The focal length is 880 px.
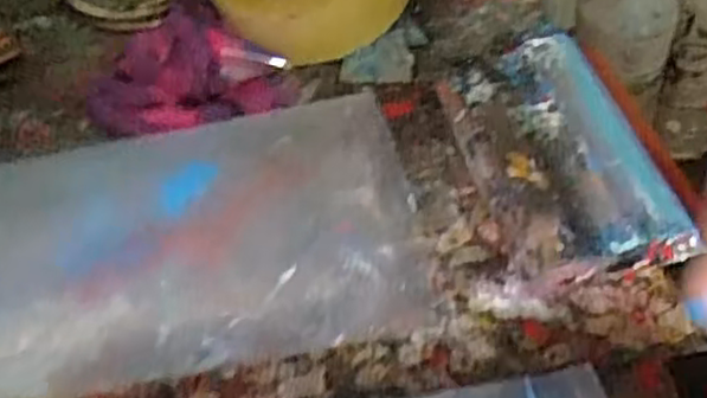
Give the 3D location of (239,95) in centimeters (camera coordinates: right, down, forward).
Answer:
(-7.0, -6.5, 54.0)

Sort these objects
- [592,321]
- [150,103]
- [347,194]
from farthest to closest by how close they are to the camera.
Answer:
[150,103], [592,321], [347,194]

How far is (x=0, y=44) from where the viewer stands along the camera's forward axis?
0.557 meters

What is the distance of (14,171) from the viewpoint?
0.402m

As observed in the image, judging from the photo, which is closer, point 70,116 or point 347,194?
point 347,194

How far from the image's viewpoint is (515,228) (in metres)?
0.432

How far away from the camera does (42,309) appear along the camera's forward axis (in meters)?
0.363

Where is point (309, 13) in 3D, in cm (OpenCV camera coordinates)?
(-2.6, -11.0, 51.4)

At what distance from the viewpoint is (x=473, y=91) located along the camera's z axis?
0.489m

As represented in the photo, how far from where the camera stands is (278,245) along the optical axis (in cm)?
36.1

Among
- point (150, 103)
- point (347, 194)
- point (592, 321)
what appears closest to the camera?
point (347, 194)

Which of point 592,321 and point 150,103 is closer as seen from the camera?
point 592,321

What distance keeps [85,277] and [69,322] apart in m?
0.019

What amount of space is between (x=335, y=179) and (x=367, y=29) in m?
0.194

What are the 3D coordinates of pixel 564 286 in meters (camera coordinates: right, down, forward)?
(0.103, 0.042, 0.432)

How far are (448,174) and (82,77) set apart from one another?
243 millimetres

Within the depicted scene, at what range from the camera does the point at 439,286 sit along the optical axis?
0.445 metres

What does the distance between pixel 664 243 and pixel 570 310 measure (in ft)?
0.183

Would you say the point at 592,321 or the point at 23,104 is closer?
the point at 592,321

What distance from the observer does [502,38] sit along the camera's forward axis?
565 millimetres

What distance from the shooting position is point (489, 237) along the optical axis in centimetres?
46.0

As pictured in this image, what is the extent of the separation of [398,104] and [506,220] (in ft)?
0.405

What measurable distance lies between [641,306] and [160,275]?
22.9 centimetres
